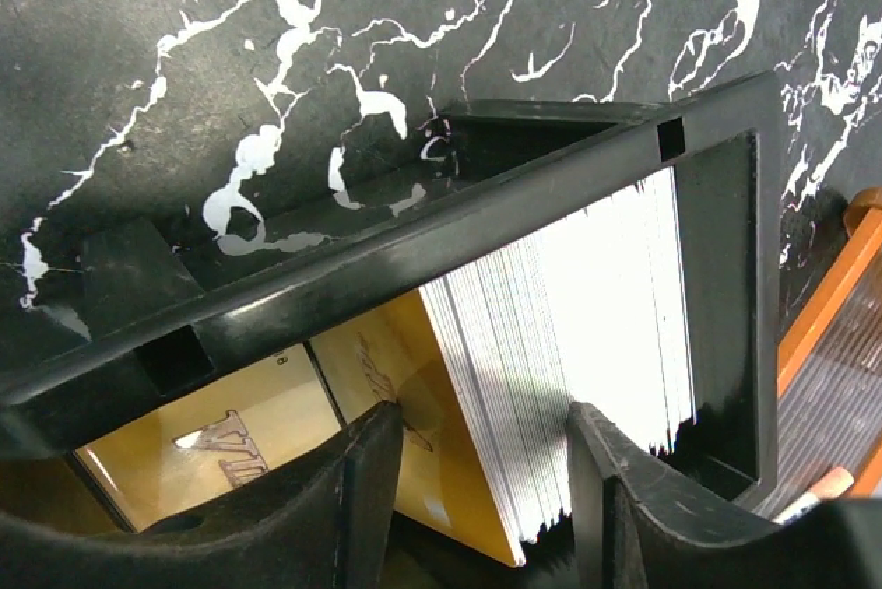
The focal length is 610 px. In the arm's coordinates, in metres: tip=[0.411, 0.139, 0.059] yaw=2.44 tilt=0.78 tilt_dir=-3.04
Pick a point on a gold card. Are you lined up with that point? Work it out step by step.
Gold card: at (257, 419)
Where the gripper would land if it went straight down: (480, 413)
Gap right in the picture ≈ -0.044 m
Gap up in the picture ≈ -0.006 m
Picture right, in the arm's axes = (cos(yaw), sin(yaw)) = (cos(2.44), sin(2.44)) = (-0.764, 0.645)
Picture up, in the arm's axes = (-sin(yaw), cos(yaw)) = (-0.645, -0.764)
Move = gap right × picture right + gap up × picture up = -0.044 × (-0.764, 0.645) + (-0.006) × (-0.645, -0.764) = (0.037, -0.024) m
New position = tip + move = (0.411, 0.139) + (0.037, -0.024) = (0.448, 0.115) m
Distance to move = √(0.037² + (-0.024)²) = 0.044 m
Lined up (within 0.02 m)? 0.044 ≥ 0.02, so no
